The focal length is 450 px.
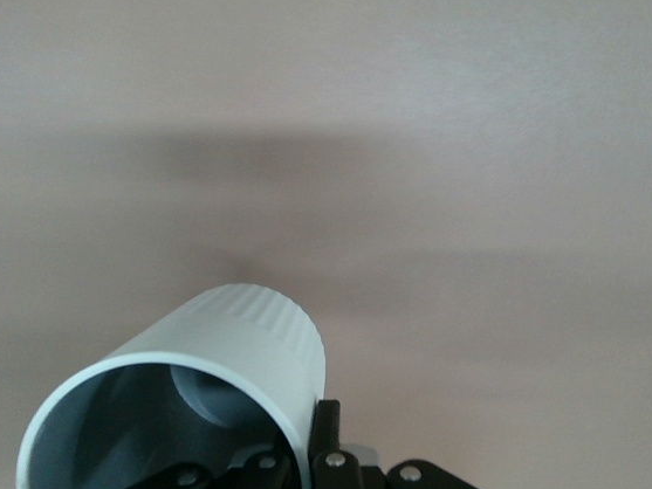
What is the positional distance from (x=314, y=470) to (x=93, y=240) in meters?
0.26

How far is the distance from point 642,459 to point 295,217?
0.31m

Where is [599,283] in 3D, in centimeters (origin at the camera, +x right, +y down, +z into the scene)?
(18.0, 2.6, 28.9)

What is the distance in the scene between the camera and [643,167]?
0.880 feet

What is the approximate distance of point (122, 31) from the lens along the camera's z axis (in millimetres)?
277

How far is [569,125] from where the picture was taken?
266 millimetres

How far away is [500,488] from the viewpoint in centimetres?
33.8

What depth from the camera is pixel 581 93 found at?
0.26 metres

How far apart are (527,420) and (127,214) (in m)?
0.32

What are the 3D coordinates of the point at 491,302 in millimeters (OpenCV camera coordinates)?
(111, 39, 300)

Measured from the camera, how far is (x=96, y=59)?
11.11 inches

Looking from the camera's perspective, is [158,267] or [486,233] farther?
[158,267]

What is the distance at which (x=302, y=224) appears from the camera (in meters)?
0.30

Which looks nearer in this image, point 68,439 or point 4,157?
point 68,439

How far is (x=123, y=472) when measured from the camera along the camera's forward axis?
0.543ft

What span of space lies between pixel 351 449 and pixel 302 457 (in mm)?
236

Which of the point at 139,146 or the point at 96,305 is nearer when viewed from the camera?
the point at 139,146

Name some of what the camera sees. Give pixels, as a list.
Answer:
- cup (199, 374)
